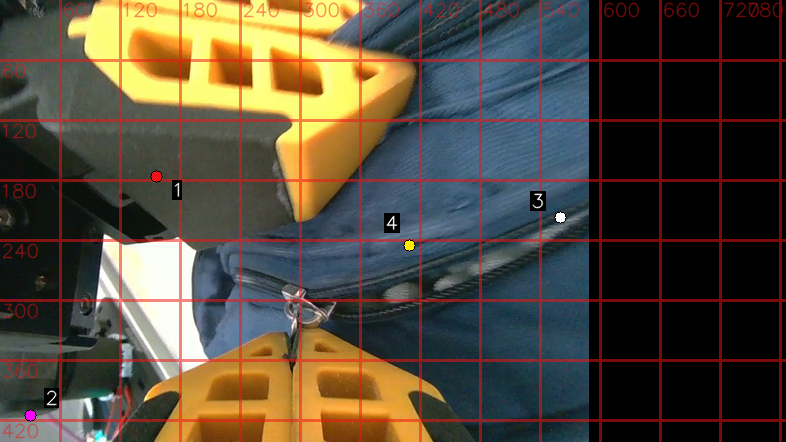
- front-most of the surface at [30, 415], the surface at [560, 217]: The surface at [560, 217].
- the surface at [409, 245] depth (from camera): 80 mm.
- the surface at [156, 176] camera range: 66 mm.
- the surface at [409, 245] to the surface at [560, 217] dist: 29 mm.
